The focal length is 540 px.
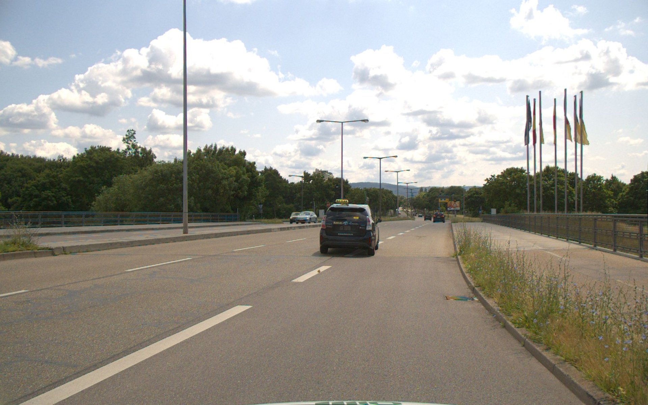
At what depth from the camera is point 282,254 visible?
16.6m

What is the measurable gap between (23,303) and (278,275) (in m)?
5.17

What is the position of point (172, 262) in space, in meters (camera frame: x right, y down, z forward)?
(-3.98, 1.52, 13.81)

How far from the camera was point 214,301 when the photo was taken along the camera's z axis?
28.4 feet

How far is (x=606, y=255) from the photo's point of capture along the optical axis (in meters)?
14.3

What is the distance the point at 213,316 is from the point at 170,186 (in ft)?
180

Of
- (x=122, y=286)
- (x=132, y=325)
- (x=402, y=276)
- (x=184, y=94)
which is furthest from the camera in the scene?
(x=184, y=94)

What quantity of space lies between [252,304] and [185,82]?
1701cm

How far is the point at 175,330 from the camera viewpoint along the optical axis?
6.73m

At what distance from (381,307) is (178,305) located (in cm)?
309

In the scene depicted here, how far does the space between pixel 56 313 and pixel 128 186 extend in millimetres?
71149

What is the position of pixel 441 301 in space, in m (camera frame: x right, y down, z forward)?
(1.89, 1.64, 9.20)

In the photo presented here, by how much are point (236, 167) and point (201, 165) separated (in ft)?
20.2

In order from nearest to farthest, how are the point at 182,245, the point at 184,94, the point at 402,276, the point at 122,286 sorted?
the point at 122,286
the point at 402,276
the point at 182,245
the point at 184,94

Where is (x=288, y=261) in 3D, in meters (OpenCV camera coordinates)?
(-1.12, 1.61, 14.75)

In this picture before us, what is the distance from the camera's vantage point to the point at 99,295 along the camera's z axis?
8.86 metres

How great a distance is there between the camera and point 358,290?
33.1ft

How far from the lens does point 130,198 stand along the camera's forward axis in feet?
240

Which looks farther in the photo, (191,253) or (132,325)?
(191,253)

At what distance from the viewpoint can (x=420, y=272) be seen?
12828 mm

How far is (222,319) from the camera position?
7312mm

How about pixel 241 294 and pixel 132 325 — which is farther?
pixel 241 294

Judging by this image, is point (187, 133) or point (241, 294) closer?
point (241, 294)
